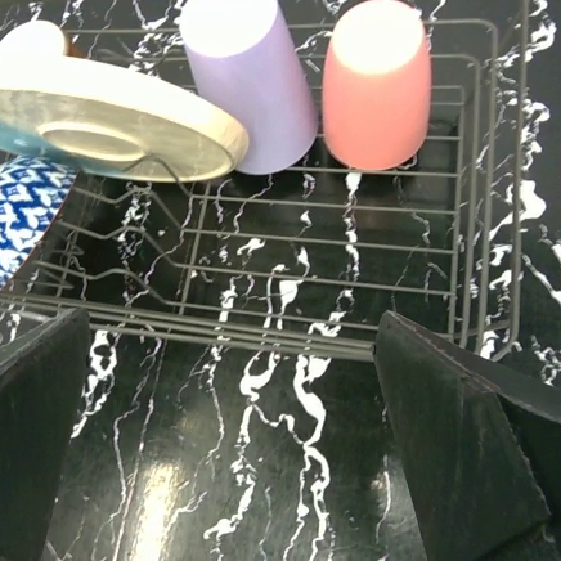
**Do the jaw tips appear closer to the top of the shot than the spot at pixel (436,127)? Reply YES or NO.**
NO.

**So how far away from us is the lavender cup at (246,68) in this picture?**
About 29.9 centimeters.

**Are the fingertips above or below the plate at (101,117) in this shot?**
Below.

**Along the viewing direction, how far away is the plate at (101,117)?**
About 29.0 centimeters.

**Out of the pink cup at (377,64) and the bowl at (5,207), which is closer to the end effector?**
The pink cup.

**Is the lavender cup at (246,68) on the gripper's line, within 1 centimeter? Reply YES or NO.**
NO.

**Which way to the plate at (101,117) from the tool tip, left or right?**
Left.

